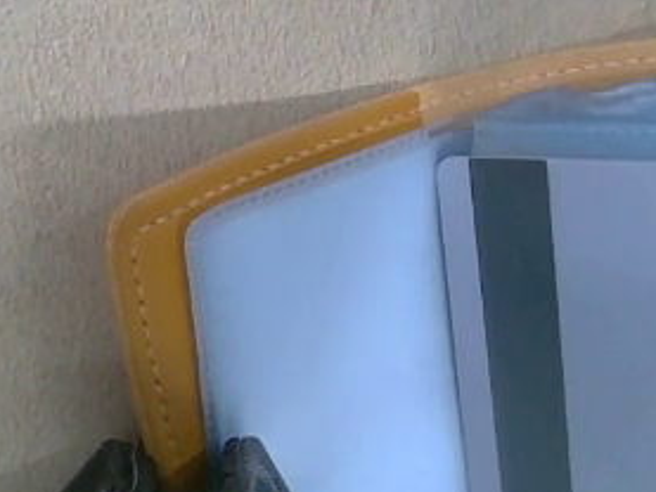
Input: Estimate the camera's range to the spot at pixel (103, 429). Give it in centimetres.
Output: 14.7 centimetres
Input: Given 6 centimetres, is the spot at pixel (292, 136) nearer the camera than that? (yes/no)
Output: no
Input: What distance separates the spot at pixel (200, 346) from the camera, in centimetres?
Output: 14.5 centimetres
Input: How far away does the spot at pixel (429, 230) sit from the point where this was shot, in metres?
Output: 0.160 metres
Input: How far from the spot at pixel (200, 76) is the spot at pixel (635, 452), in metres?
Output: 0.082 metres
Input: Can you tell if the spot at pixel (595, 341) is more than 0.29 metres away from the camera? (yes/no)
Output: no
